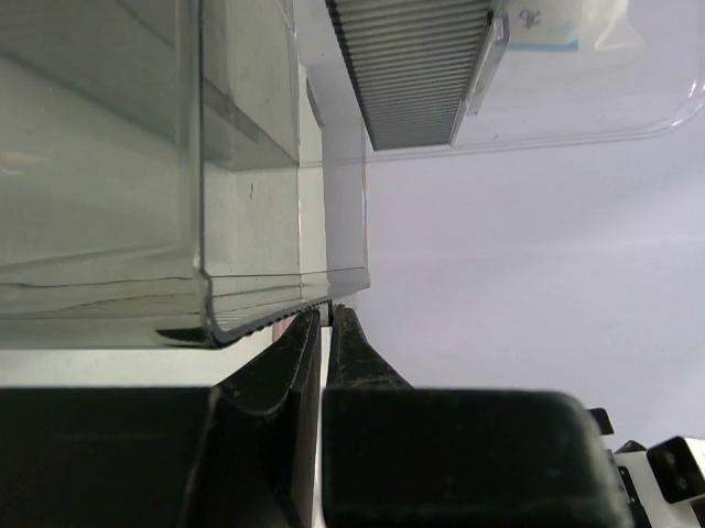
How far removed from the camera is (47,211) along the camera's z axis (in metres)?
0.15

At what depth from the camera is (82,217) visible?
0.17 meters

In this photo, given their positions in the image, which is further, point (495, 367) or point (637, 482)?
point (495, 367)

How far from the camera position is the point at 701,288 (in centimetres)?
65.5

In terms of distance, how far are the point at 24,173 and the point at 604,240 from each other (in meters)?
0.76

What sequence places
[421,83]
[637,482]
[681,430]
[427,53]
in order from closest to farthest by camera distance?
[427,53]
[421,83]
[637,482]
[681,430]

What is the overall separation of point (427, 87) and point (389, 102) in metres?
0.02

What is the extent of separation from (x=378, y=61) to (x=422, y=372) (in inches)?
24.16

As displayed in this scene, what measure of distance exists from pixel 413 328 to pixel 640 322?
35.0 centimetres

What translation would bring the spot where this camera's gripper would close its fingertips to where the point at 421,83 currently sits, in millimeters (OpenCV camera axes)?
(38, -96, 35)

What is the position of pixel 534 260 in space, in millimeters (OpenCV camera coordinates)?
(311, -13, 704)

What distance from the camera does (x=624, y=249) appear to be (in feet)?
2.24

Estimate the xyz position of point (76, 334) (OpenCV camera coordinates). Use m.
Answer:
(-0.099, 0.025, 0.158)

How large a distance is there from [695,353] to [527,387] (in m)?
0.25

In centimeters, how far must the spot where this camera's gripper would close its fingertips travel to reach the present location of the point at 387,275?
59.4

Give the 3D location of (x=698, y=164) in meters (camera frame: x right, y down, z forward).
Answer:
(0.560, -0.164, 0.675)

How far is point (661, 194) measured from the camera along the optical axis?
68.1cm

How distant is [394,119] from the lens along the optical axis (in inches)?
9.04

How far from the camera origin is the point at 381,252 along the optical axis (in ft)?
2.44

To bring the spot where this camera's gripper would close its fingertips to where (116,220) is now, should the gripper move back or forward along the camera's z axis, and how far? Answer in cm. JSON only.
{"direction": "forward", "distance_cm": 3.6}

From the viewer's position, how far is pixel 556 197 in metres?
0.71

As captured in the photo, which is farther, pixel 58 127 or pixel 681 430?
pixel 681 430

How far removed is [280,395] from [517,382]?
69.5 centimetres

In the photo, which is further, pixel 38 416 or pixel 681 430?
pixel 681 430

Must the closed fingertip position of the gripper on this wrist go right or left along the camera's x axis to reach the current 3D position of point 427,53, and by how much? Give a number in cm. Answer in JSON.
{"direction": "right", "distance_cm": 3.6}

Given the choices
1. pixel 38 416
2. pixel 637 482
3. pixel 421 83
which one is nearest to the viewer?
pixel 38 416

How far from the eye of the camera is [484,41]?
152 mm
